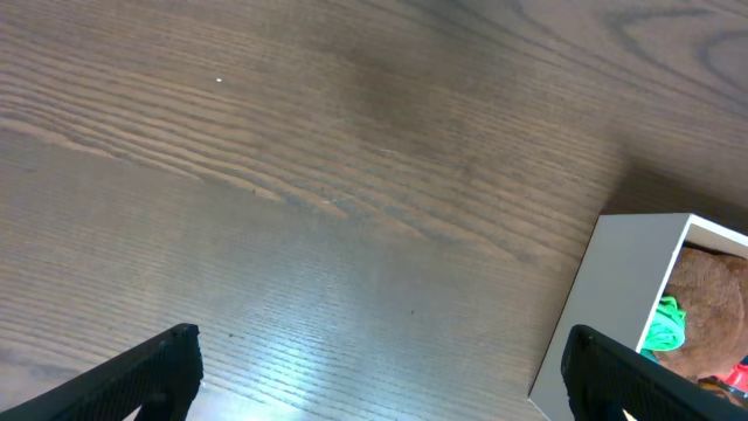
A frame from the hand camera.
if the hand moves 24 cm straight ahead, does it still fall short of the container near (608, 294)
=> no
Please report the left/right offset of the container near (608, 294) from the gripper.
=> 18.9 cm to the right
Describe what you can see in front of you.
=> I see a dark brown wood-grain surface that is mostly empty, with a bright reflection near the bottom left. At the lower right is a white box holding a brown fuzzy item, something teal green and a few other colourful things. Two black gripper fingers reach in from the bottom corners.
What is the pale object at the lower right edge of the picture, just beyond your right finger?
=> A white open box with items inside.
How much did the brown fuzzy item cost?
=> I can't tell its price from the photo.
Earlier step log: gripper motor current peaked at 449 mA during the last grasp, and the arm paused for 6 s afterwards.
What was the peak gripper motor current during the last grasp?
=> 449 mA.
